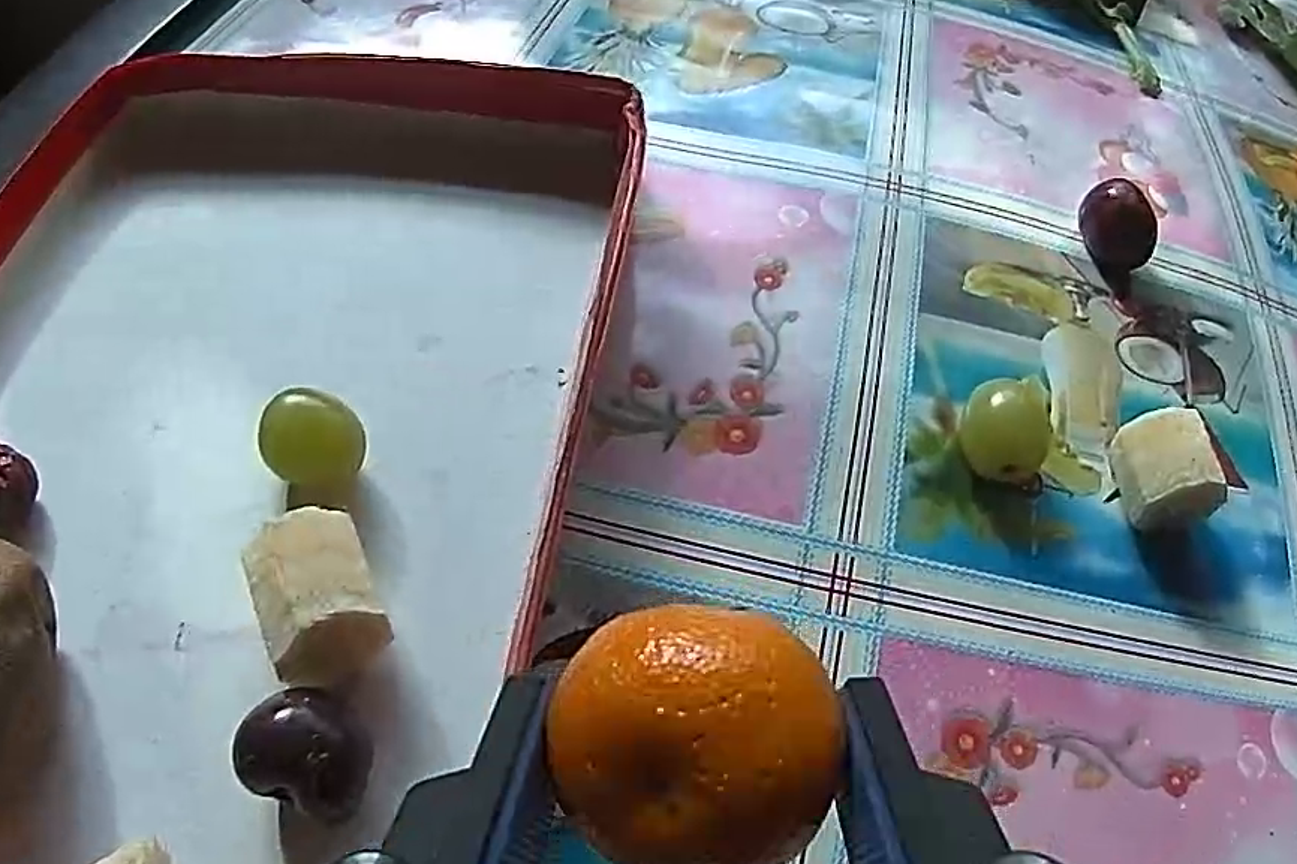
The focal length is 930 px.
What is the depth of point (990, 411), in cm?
22.4
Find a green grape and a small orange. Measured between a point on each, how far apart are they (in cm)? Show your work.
Green grape: pixel (310, 433), depth ≈ 19.6 cm
Small orange: pixel (692, 723), depth ≈ 9.8 cm
Gap in the image plane ≈ 9.3 cm
Depth gap = 19.6 - 9.8 = 9.8 cm
Distance = √(gap in the image plane² + depth gap²) = √(9.3² + 9.8²) = 13.5 cm
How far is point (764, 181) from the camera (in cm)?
29.2
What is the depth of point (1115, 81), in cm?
36.4
